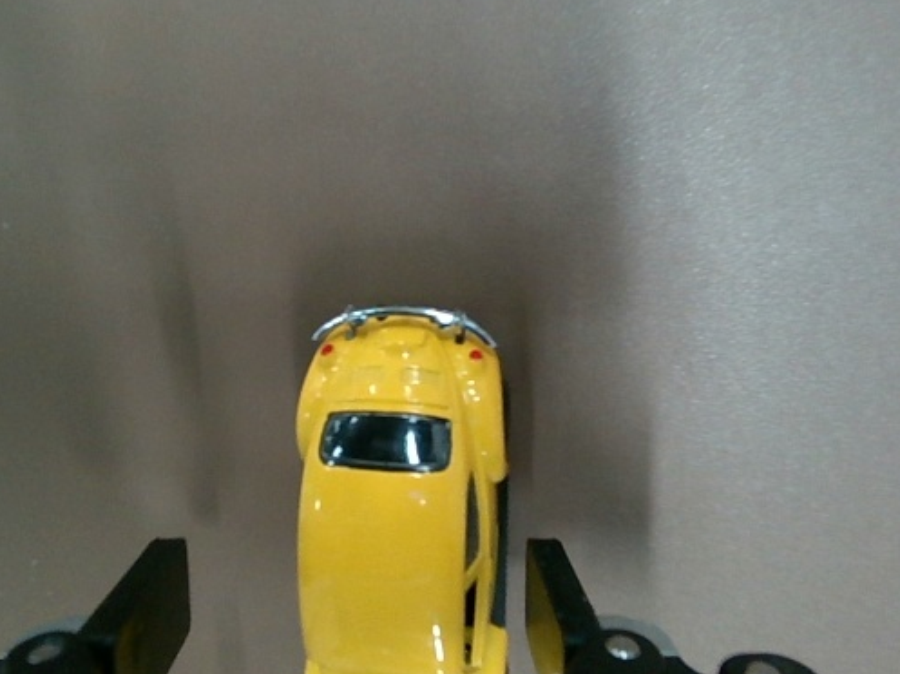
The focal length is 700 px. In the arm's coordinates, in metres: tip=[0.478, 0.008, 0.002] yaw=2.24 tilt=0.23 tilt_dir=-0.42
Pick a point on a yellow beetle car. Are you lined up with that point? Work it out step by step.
Yellow beetle car: pixel (399, 535)
Spot straight below the gripper: (356, 563)
Gap right in the image ~ 0.015 m
Gap up in the image ~ 0.021 m
Image right, in the arm's axes = (cos(yaw), sin(yaw)) = (cos(2.24), sin(2.24)) = (-0.620, 0.784)
Image up, in the arm's axes = (-sin(yaw), cos(yaw)) = (-0.784, -0.620)
Move = gap right * image right + gap up * image up = 0.015 * (-0.620, 0.784) + 0.021 * (-0.784, -0.620) = (-0.026, -0.001) m
Goal = tip + move = (0.478, 0.008) + (-0.026, -0.001) = (0.452, 0.007) m
Length of the move = sqrt((-0.026)**2 + (-0.001)**2) = 0.026 m
Lined up (within 0.02 m)? 0.026 >= 0.02, so no
